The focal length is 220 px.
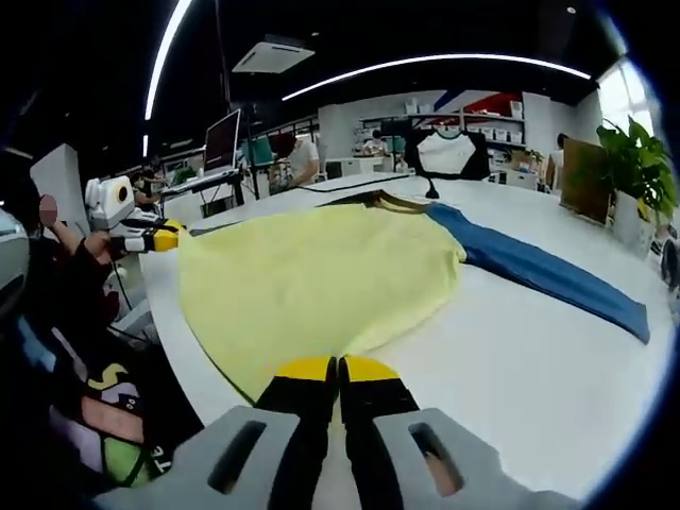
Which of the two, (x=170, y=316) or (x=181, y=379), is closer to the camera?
(x=181, y=379)

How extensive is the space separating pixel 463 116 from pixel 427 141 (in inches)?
165.60

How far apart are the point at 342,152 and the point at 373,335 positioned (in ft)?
21.836

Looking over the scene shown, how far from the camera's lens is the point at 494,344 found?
0.123 metres

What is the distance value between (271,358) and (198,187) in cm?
73.2

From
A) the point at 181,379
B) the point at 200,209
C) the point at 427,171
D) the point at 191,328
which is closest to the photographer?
the point at 181,379

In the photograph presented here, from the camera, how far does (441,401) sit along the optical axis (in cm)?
9.7

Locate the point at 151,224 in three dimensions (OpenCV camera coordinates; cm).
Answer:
(-29.0, -4.5, 25.6)

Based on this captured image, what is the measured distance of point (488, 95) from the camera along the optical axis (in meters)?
3.136

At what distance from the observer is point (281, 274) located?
9.12 inches

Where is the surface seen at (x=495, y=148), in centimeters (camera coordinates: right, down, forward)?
(326.9, -219.9, 341.1)

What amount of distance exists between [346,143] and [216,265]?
6533 mm

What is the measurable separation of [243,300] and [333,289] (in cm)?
8.5

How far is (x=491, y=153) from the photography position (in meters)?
2.278

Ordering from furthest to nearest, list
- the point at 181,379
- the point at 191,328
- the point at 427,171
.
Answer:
the point at 427,171 > the point at 191,328 > the point at 181,379

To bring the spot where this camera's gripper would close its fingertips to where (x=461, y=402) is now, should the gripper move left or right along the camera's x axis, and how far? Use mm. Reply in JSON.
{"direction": "right", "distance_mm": 59}

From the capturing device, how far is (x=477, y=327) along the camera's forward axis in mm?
142

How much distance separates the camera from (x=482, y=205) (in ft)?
1.501

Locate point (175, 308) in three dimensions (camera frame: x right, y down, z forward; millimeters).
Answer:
(-179, 60, 194)

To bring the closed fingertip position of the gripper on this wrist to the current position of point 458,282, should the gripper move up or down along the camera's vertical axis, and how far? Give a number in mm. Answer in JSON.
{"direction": "up", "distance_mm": 27}

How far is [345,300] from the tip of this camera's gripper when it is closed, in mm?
63

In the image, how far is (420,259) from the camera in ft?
0.780

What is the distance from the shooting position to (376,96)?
4830 millimetres

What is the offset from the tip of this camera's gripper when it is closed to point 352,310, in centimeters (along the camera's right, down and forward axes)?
(0.0, -1.0, 4.8)

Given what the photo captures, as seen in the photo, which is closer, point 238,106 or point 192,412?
point 192,412

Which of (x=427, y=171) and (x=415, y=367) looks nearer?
(x=415, y=367)

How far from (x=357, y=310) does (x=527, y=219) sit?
455 mm
